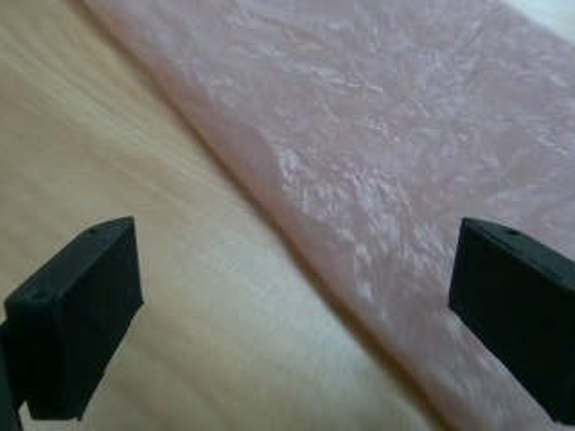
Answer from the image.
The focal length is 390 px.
[request] Looking at this photo, what's the depth of the crinkled bag near 419,153? Roughly is fine. Say it as you would aloud.
[reply] Fifteen centimetres
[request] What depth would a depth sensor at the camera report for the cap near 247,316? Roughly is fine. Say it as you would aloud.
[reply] Not in this picture
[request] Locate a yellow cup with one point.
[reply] Not in the image
